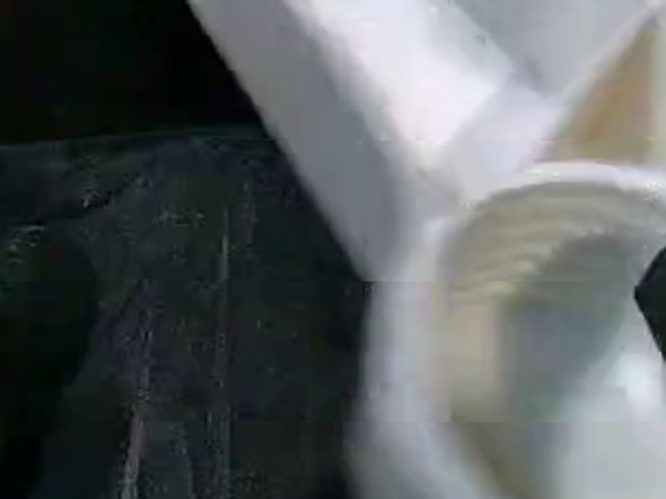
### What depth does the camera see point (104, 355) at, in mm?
130 millimeters.

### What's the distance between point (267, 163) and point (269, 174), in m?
0.002 meters.

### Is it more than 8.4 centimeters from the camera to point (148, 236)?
Yep.

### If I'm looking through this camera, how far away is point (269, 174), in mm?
153 millimeters.

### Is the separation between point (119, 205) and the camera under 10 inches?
Yep.

